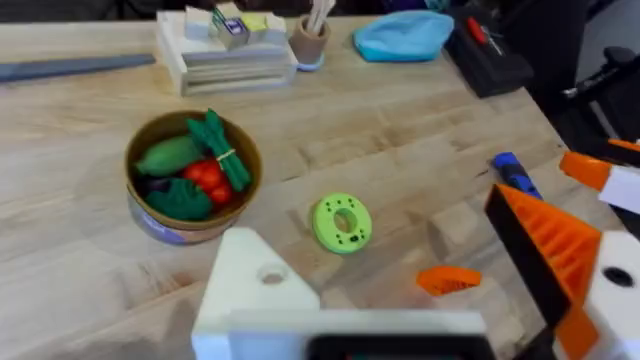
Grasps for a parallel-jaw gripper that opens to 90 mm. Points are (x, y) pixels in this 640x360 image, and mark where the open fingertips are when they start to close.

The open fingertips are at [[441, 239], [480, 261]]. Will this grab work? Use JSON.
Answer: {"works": false, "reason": "misses"}

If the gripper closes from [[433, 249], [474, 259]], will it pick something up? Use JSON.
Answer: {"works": false, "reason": "misses"}

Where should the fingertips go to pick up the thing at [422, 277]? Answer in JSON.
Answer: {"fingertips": [[445, 264], [464, 294]]}

